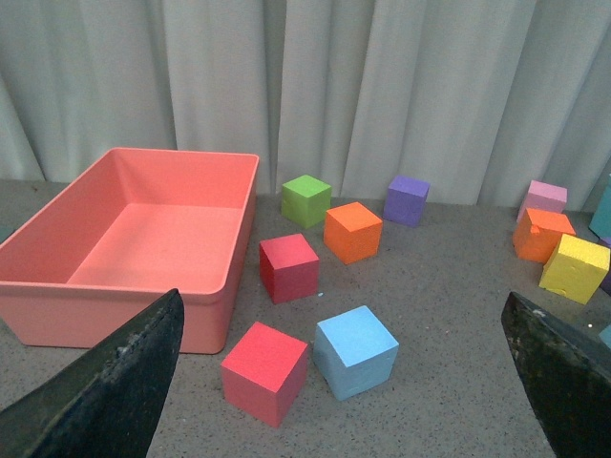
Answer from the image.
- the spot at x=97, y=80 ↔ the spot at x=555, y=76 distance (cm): 73.1
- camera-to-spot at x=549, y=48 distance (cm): 58.7
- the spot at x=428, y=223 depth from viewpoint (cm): 66.9
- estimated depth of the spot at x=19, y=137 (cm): 67.7
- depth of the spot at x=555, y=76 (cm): 60.2
